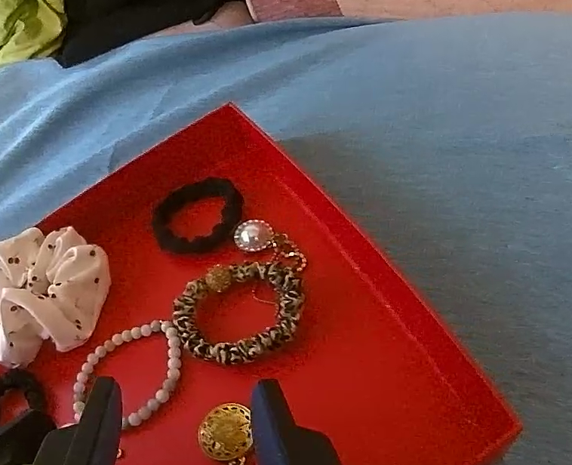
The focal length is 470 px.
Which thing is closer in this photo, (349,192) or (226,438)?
(226,438)

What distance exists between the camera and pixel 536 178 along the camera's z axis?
8.40 inches

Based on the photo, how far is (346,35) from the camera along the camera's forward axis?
37.5cm

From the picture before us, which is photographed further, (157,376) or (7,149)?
(7,149)

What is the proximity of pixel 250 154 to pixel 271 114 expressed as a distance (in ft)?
0.165

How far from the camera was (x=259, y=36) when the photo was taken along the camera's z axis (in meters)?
0.397

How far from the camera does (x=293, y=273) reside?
0.664ft

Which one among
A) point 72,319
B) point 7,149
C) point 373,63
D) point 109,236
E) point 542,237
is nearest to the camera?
point 542,237

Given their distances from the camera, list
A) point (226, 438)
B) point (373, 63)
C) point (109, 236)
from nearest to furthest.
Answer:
point (226, 438)
point (109, 236)
point (373, 63)

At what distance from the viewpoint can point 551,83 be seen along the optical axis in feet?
0.838

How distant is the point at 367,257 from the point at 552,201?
104 mm

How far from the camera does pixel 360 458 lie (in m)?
0.155

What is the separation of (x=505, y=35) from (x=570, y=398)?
0.272 metres

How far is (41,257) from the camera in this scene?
9.38 inches

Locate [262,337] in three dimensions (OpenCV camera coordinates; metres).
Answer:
(-0.009, 0.043, 0.187)

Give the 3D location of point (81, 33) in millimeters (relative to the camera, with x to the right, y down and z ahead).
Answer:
(-233, -247, 483)

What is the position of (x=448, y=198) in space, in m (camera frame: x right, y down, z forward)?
(0.083, -0.018, 0.225)

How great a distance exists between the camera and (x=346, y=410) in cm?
17.0

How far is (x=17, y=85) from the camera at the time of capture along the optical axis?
469 mm

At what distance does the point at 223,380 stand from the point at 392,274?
8.5 centimetres

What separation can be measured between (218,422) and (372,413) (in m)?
0.062

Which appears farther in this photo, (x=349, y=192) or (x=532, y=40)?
(x=532, y=40)

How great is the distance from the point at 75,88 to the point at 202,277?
0.921ft
